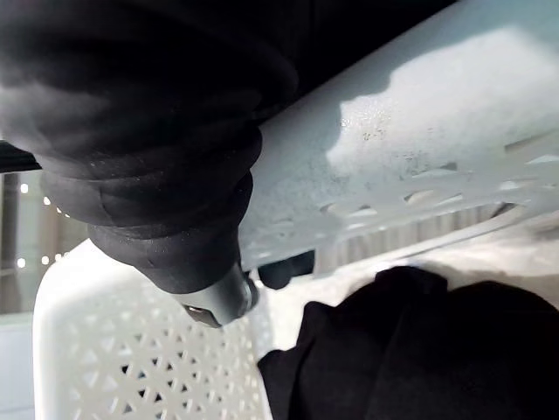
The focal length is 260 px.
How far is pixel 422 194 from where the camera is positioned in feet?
0.269

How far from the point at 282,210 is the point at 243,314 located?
0.155 ft

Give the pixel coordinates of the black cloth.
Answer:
(419,341)

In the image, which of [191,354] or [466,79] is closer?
[466,79]

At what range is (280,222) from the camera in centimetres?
9.3

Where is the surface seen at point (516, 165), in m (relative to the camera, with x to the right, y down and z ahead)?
(0.067, -0.015, 0.072)

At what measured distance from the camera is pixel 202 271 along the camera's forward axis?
0.240 ft

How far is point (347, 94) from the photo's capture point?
0.213 feet

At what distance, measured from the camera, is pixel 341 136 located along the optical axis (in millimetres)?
68

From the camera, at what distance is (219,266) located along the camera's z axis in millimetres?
75

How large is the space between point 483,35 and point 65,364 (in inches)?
8.41

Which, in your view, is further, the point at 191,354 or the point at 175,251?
the point at 191,354

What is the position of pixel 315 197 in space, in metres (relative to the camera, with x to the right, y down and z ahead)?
(0.013, -0.007, 0.081)

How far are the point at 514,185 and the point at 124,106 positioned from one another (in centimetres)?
11.2

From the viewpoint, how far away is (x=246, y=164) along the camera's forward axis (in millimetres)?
60

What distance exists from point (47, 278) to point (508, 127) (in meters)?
0.208

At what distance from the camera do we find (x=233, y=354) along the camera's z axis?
22.9 cm
